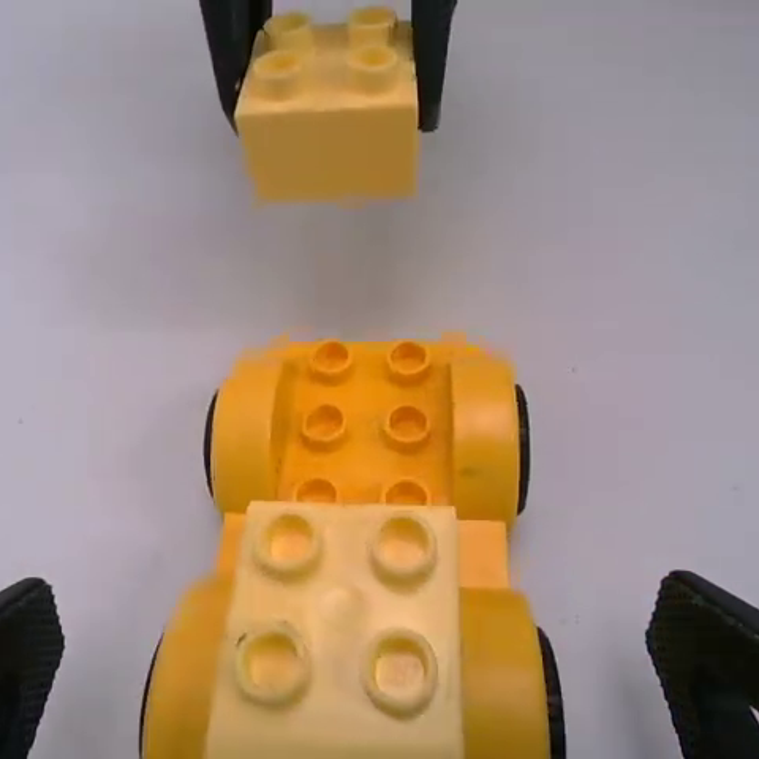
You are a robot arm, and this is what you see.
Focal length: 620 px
How far apart sideways are the gripper tips and the pale block at [342, 649], and in what direction (m)?
Left: 0.002 m.
